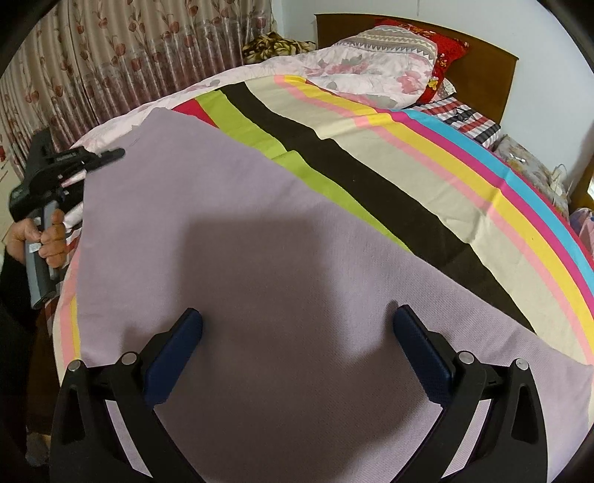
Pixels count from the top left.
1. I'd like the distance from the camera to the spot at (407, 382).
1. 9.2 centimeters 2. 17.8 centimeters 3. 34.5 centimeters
1
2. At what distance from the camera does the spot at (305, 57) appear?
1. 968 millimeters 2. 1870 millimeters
1
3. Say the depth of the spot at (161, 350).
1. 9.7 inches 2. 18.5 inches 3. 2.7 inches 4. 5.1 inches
3
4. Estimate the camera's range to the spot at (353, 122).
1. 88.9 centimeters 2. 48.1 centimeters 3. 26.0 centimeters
3
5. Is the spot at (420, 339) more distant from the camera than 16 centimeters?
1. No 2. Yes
1
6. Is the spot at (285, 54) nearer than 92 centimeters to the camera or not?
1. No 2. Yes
1
